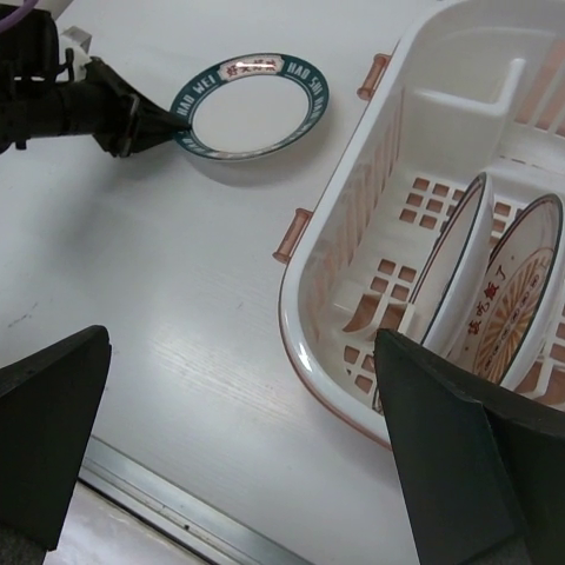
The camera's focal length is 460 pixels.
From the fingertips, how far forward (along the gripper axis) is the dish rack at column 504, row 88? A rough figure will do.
approx. 0.33 m
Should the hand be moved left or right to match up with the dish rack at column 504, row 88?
right
